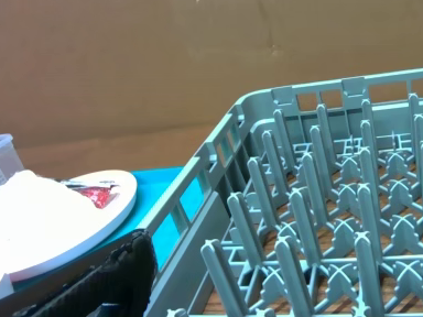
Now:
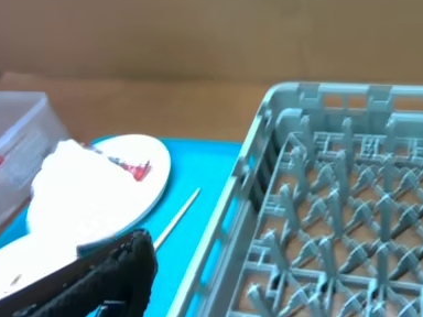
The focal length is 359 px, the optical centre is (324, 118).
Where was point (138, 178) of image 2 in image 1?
[99, 206]
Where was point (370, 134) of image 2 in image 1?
[352, 138]
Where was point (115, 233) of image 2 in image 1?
[58, 257]
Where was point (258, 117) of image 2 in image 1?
[228, 114]
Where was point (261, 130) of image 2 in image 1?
[232, 128]
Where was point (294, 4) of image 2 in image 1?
[267, 33]
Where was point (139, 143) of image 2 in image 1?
[105, 175]
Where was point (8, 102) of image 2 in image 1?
out of view
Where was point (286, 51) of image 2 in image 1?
[264, 83]
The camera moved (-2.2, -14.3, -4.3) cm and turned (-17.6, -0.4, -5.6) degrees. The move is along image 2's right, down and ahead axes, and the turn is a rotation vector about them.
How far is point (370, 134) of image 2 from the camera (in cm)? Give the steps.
Match in image 1: (352, 138)
Lens distortion: small
Without the rotation = (352, 138) rotated by (17.6, 0.4, 5.6) degrees = (359, 29)
Shift in y = 29 - 134 = -105 px
Pixels from centre = 29 - 118 = -89 px
Depth = (focal length × move down - pixels from centre × move ahead) / shift = (359 × (-14.3) - (-89) × (-4.3)) / (-105) = (-5133.7 - 382.7) / (-105) = -5516.4 / (-105) = 52.5 cm
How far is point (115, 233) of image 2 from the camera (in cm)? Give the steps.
Match in image 1: (58, 257)
Lens distortion: small
Without the rotation = (58, 257) rotated by (17.6, 0.4, 5.6) degrees = (70, 116)
Shift in y = 116 - 233 = -117 px
Pixels from centre = 116 - 118 = -2 px
Depth = (focal length × move down - pixels from centre × move ahead) / shift = (359 × (-14.3) - (-2) × (-4.3)) / (-117) = (-5133.7 - 8.6) / (-117) = -5142.3 / (-117) = 44.0 cm
